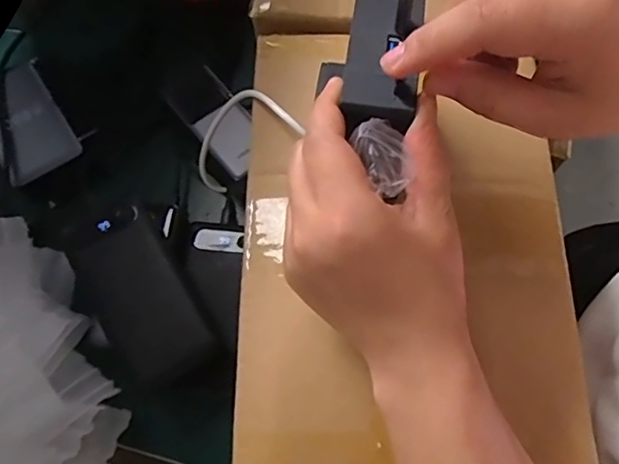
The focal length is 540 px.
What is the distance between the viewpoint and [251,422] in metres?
0.266

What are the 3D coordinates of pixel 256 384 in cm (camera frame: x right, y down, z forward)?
(-2.6, 7.6, 27.3)

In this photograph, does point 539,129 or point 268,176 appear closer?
point 539,129

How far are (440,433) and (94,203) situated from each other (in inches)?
13.96

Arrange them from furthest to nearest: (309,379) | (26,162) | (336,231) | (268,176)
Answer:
(26,162), (268,176), (309,379), (336,231)

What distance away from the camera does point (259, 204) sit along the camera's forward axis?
0.994 feet

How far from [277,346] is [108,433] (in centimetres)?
23.6

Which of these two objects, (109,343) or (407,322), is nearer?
(407,322)

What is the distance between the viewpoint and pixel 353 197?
0.671 ft

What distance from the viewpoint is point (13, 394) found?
0.316 m

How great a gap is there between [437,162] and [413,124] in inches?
0.75

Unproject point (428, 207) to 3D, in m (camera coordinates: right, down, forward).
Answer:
(0.050, -0.010, 0.225)

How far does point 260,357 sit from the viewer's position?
0.913 feet

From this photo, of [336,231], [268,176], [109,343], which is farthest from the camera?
[109,343]

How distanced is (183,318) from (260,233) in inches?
7.00

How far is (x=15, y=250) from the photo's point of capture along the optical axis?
47.4cm

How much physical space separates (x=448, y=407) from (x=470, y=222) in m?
0.111

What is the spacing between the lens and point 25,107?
53.9 cm

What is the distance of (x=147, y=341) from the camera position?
1.427 ft

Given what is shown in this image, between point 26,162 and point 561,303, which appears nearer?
point 561,303

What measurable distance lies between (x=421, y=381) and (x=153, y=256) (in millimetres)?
295

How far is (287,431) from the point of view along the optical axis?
0.259 m

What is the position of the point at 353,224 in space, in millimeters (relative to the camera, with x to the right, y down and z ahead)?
(16, -3, 202)
